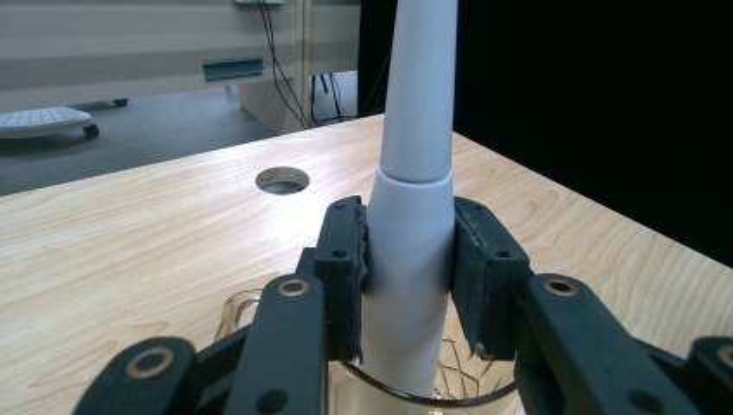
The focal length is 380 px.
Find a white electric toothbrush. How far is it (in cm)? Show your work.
Pixel: (410, 220)
Endpoints: (371, 194), (452, 198)
Apparent span = sqrt((452 - 371)**2 + (198 - 194)**2) = 81 px
Physical span ~ 2.0 cm
Depth = focal length * physical span / apparent span = 380 * 2.0 / 81 = 9.4 cm
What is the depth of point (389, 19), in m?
1.173
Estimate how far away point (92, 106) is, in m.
1.692
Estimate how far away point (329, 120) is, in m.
1.709
